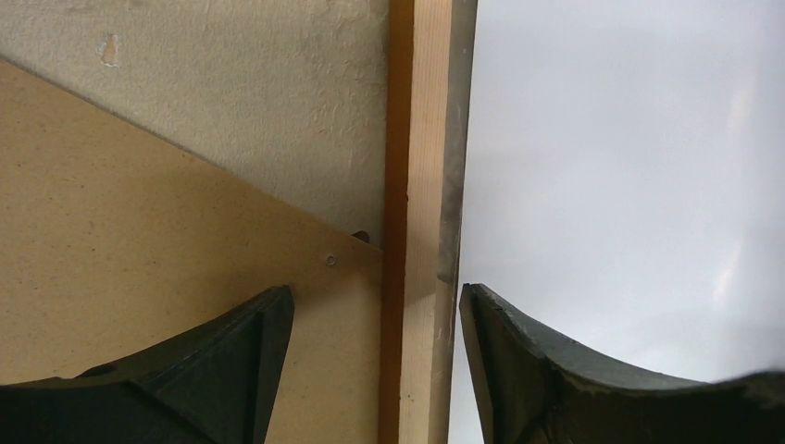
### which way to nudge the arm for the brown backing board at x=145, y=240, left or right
left

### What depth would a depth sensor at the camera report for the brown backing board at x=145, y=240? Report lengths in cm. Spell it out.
thirteen centimetres

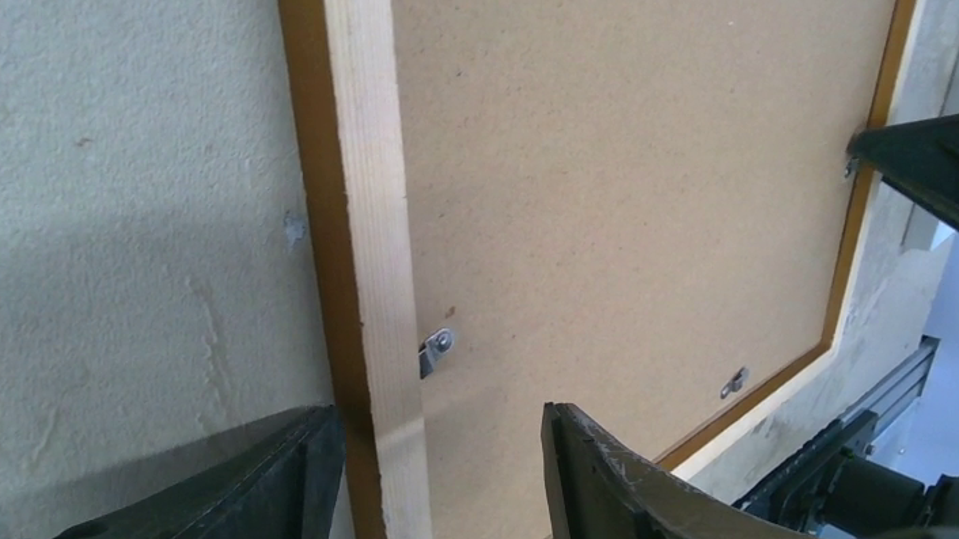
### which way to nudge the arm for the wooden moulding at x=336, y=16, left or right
left

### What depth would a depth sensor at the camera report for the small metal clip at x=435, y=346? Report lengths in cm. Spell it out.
sixteen centimetres

